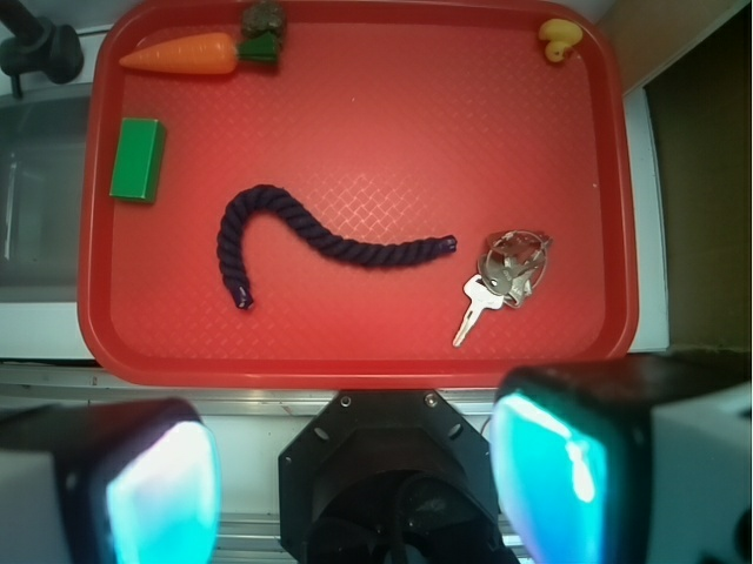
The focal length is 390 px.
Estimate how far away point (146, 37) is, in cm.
28.8
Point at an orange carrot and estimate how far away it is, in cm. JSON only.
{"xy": [181, 54], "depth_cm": 27.5}
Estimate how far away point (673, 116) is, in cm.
27.5
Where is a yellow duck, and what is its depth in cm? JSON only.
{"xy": [560, 39], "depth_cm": 28.7}
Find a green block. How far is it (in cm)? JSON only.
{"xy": [138, 160], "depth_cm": 26.8}
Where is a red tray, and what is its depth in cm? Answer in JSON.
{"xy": [353, 357], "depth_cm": 27.8}
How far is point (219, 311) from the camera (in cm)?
27.7
